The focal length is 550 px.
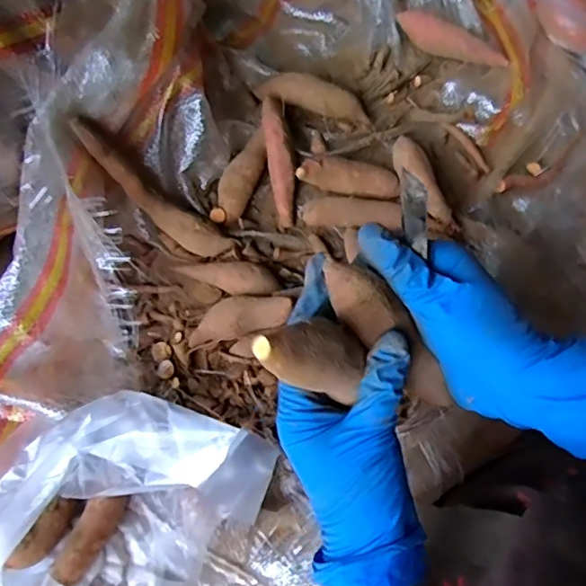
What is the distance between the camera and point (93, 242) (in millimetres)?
426

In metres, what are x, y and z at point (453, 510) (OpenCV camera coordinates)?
(0.102, 0.139, 0.347)

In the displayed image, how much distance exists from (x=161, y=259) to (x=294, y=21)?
0.286m

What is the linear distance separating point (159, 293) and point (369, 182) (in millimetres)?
217

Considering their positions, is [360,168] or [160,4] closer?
[160,4]

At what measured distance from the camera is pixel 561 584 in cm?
20.4

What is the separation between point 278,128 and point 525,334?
311 mm

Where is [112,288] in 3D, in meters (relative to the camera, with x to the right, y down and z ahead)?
(-0.143, -0.004, 0.434)

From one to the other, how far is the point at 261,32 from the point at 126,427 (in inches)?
17.15

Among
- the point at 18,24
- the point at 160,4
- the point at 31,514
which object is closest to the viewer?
the point at 31,514

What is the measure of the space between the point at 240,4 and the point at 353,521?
1.723ft

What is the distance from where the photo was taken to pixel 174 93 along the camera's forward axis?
0.454m

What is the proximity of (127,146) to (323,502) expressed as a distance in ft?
1.118

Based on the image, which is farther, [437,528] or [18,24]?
[18,24]

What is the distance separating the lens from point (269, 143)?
0.502m

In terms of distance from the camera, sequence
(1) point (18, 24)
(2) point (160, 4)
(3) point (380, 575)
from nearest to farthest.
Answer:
(3) point (380, 575)
(1) point (18, 24)
(2) point (160, 4)

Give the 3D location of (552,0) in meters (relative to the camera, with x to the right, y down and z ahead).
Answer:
(0.244, -0.275, 0.513)

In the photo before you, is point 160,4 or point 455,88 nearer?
point 160,4

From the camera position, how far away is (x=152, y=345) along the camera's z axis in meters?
0.477

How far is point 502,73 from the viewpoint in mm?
553

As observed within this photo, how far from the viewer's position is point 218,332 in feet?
1.507

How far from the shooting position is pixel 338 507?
27.6 centimetres

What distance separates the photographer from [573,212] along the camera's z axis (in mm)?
492
